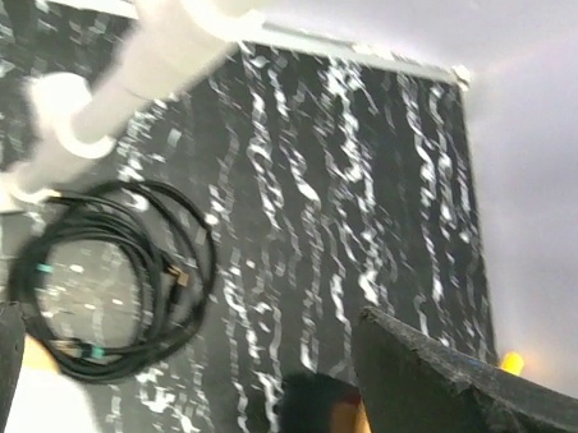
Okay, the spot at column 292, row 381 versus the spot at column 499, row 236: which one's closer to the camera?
The spot at column 292, row 381
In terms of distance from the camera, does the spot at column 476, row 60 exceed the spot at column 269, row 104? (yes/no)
Yes
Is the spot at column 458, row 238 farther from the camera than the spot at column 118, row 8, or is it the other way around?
The spot at column 458, row 238
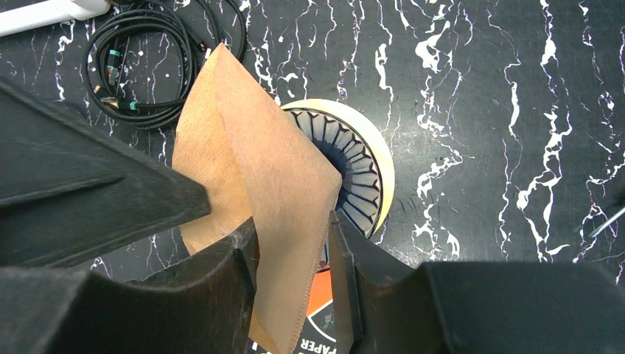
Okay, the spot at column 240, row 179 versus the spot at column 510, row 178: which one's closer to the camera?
The spot at column 240, row 179
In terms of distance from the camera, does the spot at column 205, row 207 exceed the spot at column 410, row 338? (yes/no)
Yes
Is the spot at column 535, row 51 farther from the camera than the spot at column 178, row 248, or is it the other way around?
The spot at column 178, row 248
